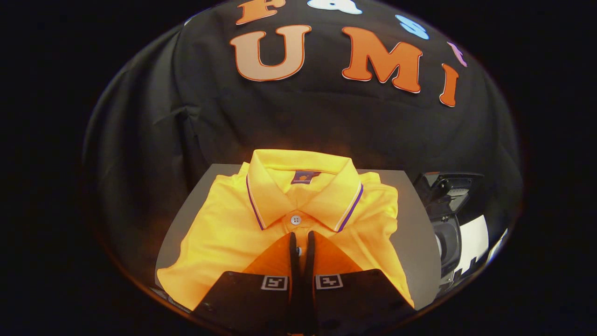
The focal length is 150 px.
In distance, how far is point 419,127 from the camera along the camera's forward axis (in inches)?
21.09

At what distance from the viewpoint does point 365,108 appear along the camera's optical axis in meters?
0.508

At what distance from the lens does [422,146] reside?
60.6cm

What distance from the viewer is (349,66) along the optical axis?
15.26 inches

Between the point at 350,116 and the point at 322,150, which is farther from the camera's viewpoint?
the point at 322,150

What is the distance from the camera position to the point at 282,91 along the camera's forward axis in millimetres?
477

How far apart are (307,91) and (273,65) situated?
6.94 inches

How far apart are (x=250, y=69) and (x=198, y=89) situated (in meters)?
0.229

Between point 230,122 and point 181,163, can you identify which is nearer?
point 181,163

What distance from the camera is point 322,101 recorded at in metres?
0.503

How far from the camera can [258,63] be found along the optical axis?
15.25 inches

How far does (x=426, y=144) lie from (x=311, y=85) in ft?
2.256

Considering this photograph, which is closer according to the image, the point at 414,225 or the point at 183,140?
the point at 414,225

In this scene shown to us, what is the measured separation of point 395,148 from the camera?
0.627m

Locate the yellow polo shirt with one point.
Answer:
(233,228)

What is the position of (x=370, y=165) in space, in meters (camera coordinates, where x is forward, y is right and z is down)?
(0.702, 0.337, -0.027)

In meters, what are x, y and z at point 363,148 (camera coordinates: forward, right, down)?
(0.636, 0.273, -0.114)

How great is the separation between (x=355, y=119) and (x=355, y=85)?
6.41 inches
